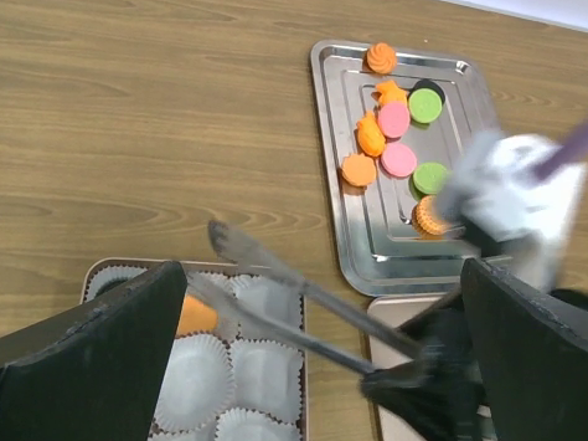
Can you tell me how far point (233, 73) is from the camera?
22.62 inches

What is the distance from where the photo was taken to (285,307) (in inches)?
17.66

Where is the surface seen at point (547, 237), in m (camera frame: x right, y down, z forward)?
(0.084, 0.006, 0.154)

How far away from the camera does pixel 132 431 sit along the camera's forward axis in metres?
0.12

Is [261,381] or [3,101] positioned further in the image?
[3,101]

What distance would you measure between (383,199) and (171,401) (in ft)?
1.00

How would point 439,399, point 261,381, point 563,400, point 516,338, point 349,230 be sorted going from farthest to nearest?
point 349,230 > point 261,381 > point 439,399 > point 516,338 > point 563,400

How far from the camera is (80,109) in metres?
0.51

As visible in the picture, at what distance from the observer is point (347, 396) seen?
44.6 centimetres

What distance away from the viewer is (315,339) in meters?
0.44

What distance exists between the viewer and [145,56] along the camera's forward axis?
1.828 ft

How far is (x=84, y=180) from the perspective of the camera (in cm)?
47.7

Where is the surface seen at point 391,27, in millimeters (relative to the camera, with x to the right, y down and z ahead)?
(138, -273, 674)

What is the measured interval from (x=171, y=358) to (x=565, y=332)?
0.37 m

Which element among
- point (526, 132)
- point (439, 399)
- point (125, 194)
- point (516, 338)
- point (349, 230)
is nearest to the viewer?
point (516, 338)

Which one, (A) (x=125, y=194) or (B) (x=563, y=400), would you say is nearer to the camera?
(B) (x=563, y=400)

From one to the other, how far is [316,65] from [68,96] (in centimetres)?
28.2

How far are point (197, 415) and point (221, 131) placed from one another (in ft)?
0.96

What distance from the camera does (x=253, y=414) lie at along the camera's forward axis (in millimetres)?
397

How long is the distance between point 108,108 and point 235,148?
13.6 cm

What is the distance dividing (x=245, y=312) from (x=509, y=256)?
0.31 m

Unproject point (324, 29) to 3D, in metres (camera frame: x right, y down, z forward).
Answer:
(0.041, -0.256, 0.642)

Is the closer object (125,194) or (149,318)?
(149,318)
